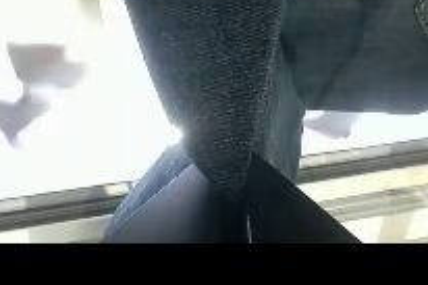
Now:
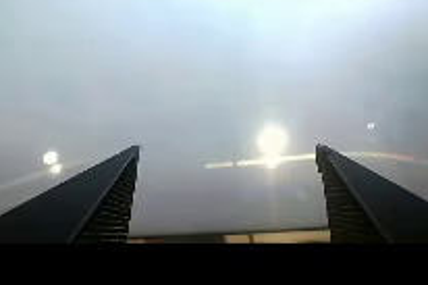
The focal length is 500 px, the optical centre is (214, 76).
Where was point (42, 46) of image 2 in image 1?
out of view
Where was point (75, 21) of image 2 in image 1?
out of view
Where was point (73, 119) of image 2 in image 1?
out of view
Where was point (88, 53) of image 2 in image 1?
out of view
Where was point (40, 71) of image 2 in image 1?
out of view
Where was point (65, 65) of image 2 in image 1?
out of view
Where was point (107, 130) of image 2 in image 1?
out of view
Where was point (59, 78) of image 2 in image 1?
out of view
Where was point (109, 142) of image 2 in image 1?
out of view
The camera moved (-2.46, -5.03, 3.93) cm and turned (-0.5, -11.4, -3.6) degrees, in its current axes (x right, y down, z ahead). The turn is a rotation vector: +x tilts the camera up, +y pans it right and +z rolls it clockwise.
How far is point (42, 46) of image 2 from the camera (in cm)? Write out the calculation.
Same point in image 1: out of view, so can't triangulate
Depth ≈ 38.9 cm
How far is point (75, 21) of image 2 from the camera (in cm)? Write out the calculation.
Same point in image 1: out of view, so can't triangulate
Depth ≈ 37.8 cm
